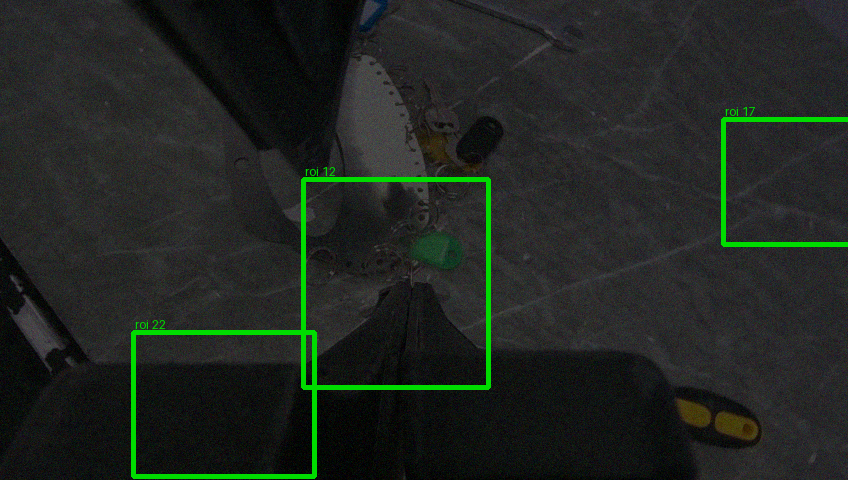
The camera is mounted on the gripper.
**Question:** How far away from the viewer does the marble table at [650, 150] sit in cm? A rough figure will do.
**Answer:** About 35cm.

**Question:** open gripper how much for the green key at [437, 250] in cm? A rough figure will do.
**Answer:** I'd estimate 3cm.

